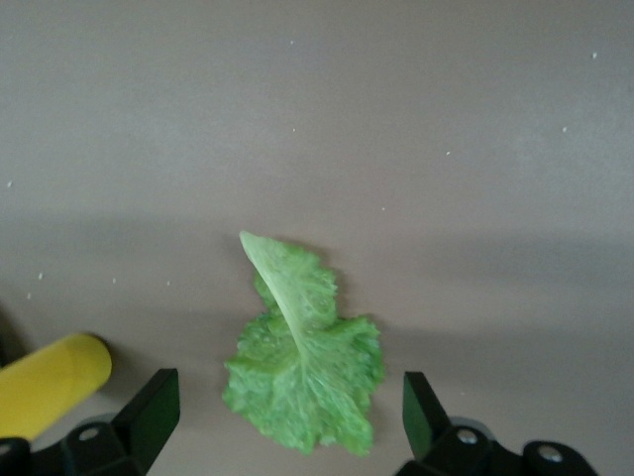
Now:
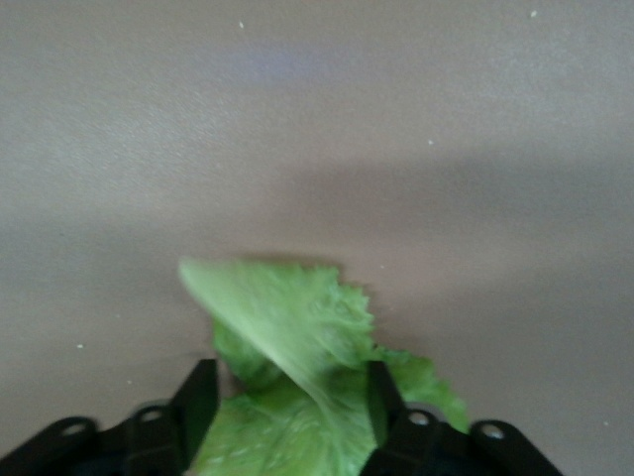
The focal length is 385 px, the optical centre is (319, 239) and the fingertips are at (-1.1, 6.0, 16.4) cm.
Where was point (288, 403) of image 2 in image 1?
[283, 329]
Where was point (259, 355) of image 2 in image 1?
[272, 297]
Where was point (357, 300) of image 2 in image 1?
[329, 277]
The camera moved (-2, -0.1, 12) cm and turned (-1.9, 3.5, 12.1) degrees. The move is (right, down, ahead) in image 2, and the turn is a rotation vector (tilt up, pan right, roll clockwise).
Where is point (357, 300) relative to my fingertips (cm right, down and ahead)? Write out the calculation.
Same point in image 1: (329, 277)
Lens distortion: small
Without the rotation = (329, 277) rotated by (1.9, -3.5, -12.1) degrees = (312, 264)
Shift in x = 312 - 357 = -45 px
Pixels from centre = 312 - 319 = -7 px
Depth = (focal length × move right - pixels from centre × move ahead) / shift = (385 × (-2) - (-7) × 12) / (-45) = (-770 - (-84)) / (-45) = -686 / (-45) = 15.2 cm
Right of the camera = (x - centre x) × depth / focal length = (357 - 319) × 15.2 / 385 = 1.5 cm
Down from the camera = (y - centre y) × depth / focal length = (300 - 239) × 15.2 / 385 = 2.4 cm
Offset = (right, down, depth) - fingertips = (1.5, 2.4, 15.2) - (-1.1, 6.0, 16.4) = (2.6, -3.6, -1.2) cm
Between the fingers? no
